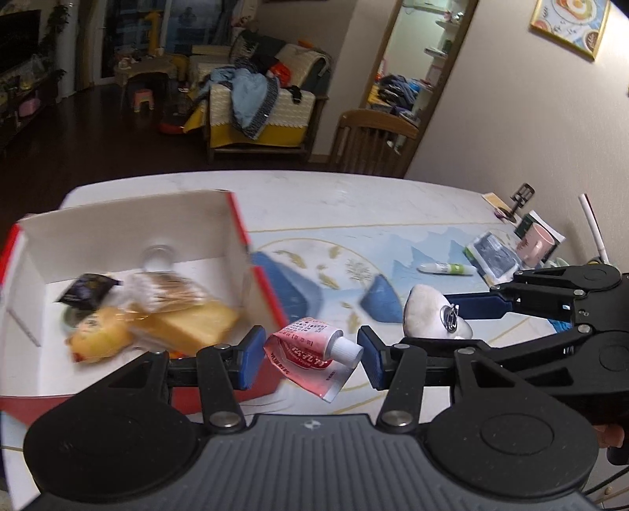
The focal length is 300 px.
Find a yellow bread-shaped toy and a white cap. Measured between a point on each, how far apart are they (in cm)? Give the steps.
Yellow bread-shaped toy: at (101, 334), depth ≈ 22.8 cm
White cap: at (346, 352), depth ≈ 13.2 cm
Difference in the image plane ≈ 22.3 cm
Depth difference = 22.8 − 13.2 = 9.6 cm
Straight-line distance = √(difference in the image plane² + depth difference²) = √(22.3² + 9.6²) = 24.3 cm
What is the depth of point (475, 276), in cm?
52.7
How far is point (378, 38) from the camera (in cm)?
165.2
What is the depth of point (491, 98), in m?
0.866
